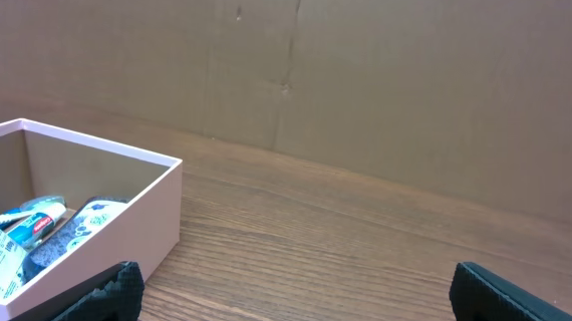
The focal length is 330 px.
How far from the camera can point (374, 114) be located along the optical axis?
1.908 ft

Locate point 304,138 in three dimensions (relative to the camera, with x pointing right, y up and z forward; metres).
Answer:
(0.036, 0.041, 0.624)

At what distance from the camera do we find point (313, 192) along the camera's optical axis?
1.742ft

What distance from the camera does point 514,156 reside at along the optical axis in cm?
56.5

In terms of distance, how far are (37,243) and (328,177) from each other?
1.390ft

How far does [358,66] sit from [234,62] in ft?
0.724

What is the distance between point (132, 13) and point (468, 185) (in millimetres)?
689

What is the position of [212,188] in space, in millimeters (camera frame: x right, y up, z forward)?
(-109, -41, 485)

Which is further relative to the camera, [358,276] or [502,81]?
[502,81]

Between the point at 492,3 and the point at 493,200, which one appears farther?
the point at 493,200

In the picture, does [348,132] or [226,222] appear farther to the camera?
[348,132]

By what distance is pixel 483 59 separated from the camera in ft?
1.689

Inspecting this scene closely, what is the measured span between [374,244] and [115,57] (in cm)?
57.4

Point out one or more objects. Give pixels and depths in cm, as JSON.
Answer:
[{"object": "plain brown wall", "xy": [425, 73], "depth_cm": 53.8}]

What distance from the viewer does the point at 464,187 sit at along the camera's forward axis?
1.980 ft

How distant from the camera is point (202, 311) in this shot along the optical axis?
296 mm

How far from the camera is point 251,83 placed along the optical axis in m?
0.599

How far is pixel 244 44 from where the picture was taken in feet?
1.880
